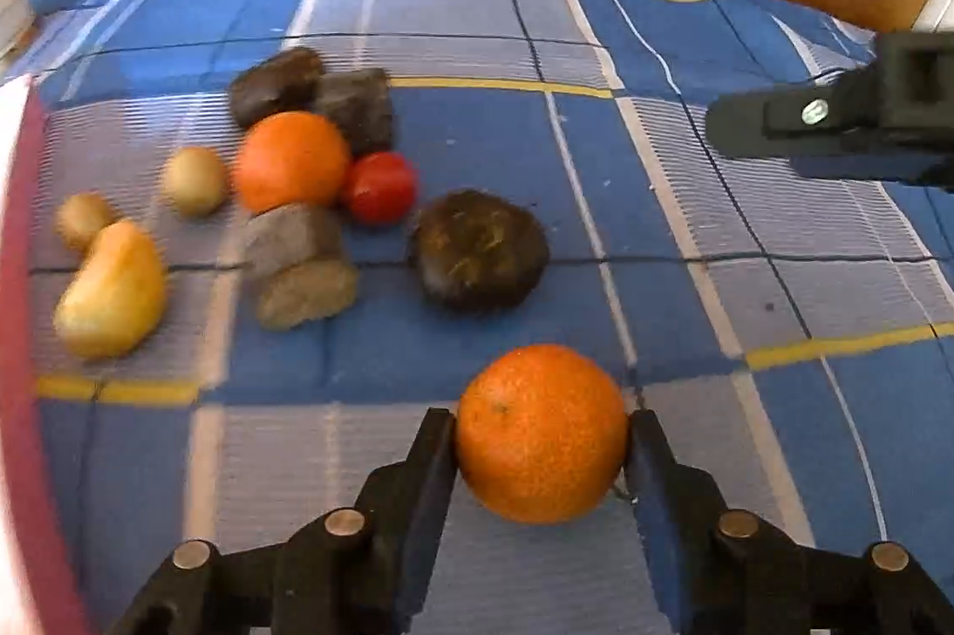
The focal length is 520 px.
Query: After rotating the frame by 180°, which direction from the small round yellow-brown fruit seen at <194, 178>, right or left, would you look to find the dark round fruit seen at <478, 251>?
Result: left
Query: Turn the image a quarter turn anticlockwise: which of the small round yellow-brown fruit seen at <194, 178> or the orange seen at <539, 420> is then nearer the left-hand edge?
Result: the small round yellow-brown fruit
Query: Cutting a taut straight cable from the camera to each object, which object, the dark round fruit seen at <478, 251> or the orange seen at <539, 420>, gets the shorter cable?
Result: the orange
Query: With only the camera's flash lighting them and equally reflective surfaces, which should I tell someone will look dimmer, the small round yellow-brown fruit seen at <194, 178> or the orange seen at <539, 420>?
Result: the small round yellow-brown fruit
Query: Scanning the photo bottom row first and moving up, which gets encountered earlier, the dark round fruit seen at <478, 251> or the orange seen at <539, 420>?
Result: the orange
